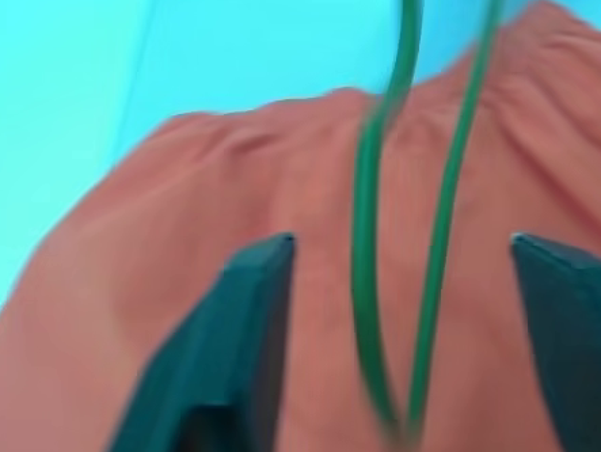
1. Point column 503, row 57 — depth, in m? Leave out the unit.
0.275
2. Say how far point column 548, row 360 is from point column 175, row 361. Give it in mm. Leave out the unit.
59
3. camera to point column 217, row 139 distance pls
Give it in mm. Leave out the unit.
295
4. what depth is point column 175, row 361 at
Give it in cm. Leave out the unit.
7.0
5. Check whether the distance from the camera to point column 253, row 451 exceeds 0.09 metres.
no
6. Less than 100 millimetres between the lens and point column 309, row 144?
no
